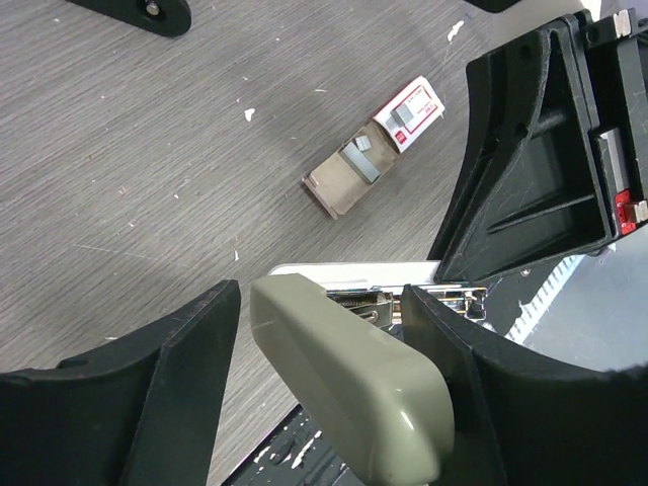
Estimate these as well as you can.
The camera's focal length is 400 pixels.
Prompt: Give the depth of the surface at 462,320 relative to the camera. Measure in cm.
Response: 10.4 cm

Prompt: Which one is farther, camera-wise: the red-and-white box at 410,111 or the lid at 354,385?
Response: The red-and-white box

Prompt: For this image, determine the depth of the staples at 359,162. Measure in cm.
Response: 32.5 cm

Prompt: Looking at this photo, what's the depth of the surface at 374,368? Measure in cm.
Response: 8.4 cm

Prompt: Looking at this photo, what's the depth of the surface at 311,118? Measure in cm.
Response: 31.8 cm

Prompt: What is the true 3D distance from the staples at 359,162 to the lid at 354,385? Measure in cm.
Response: 26.1 cm

Prompt: Along the camera's viewing axis, how much farther is the surface at 190,98 than the surface at 515,359? Measure in cm.
Response: 20.4 cm

